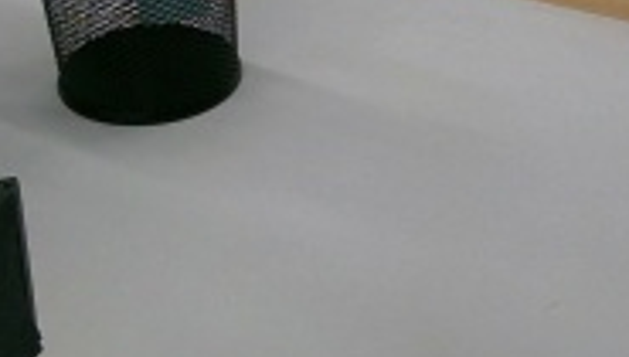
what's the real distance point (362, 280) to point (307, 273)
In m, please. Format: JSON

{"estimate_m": 0.018}

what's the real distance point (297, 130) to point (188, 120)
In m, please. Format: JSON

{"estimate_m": 0.046}

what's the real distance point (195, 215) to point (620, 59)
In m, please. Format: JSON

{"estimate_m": 0.222}

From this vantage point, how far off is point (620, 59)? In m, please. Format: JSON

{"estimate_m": 0.354}

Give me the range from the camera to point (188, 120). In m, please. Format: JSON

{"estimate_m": 0.310}

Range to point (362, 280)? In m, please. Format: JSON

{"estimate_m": 0.235}

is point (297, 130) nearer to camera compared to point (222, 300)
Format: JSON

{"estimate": false}

